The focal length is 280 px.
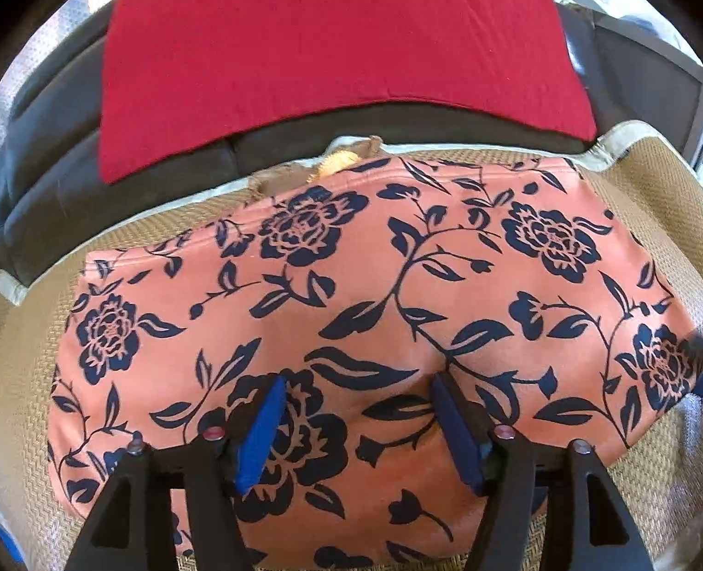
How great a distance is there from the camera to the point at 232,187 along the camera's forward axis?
0.34 metres

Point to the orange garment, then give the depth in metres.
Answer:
[380,283], 0.144 metres

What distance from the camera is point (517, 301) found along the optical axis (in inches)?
5.08

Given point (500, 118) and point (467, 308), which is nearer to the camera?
point (467, 308)

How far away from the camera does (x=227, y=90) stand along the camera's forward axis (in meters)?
0.28

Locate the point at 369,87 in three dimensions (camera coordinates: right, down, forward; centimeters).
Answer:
(2.3, -27.2, 31.8)

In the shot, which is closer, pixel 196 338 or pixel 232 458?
pixel 232 458

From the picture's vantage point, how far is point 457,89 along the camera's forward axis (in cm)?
32.8

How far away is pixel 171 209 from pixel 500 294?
0.38 m

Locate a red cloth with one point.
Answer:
[334, 57]

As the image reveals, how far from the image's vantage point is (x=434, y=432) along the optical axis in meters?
0.10

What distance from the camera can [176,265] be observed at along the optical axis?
188 millimetres

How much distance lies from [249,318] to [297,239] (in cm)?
6.0

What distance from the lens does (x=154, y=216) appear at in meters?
0.30

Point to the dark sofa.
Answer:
(44, 191)

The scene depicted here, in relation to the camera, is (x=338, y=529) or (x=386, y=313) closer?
(x=338, y=529)

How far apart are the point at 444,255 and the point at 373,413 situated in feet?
0.29

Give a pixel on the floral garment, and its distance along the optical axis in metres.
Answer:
[357, 288], 0.144 metres

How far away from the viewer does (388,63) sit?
0.962 feet

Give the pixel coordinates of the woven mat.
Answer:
(656, 191)

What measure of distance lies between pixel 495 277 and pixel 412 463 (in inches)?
3.99

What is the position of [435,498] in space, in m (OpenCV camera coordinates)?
(0.032, 0.081, 0.083)
